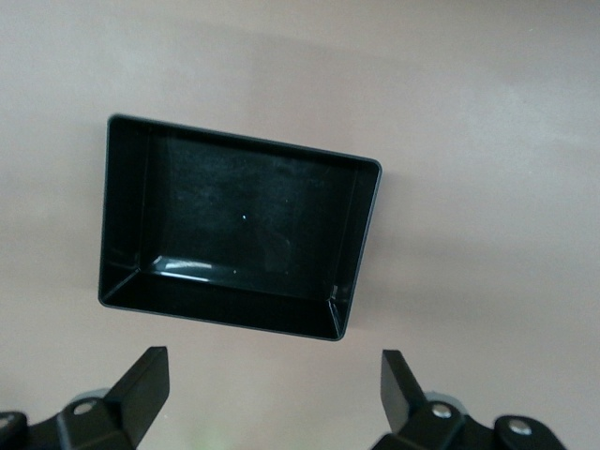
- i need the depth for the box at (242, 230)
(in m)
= 0.541
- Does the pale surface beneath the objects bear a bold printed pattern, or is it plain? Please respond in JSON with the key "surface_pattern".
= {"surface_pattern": "plain"}
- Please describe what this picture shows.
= The picture shows an empty black plastic tray resting on a plain, pale surface, with two black gripper fingers visible at the bottom edge.
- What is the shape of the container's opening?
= The opening is roughly rectangular with slightly rounded corners.
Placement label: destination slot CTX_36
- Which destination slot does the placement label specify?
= Slot CTX_36
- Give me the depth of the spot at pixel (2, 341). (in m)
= 0.575
